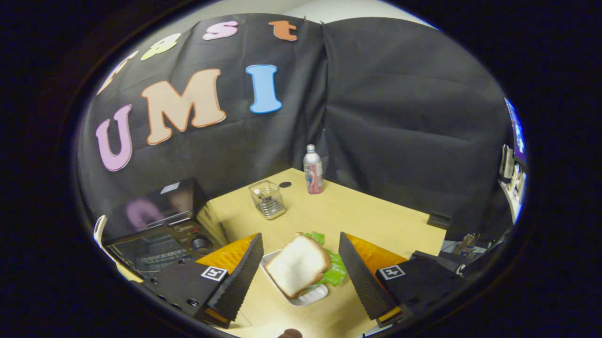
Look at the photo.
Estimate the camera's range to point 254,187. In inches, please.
18.3 inches.
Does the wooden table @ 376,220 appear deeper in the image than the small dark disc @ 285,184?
No.
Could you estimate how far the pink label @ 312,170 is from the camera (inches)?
19.7 inches.
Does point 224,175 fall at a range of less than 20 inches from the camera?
No.
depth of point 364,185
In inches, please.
35.6 inches.
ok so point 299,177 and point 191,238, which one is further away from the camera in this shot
Point 299,177.
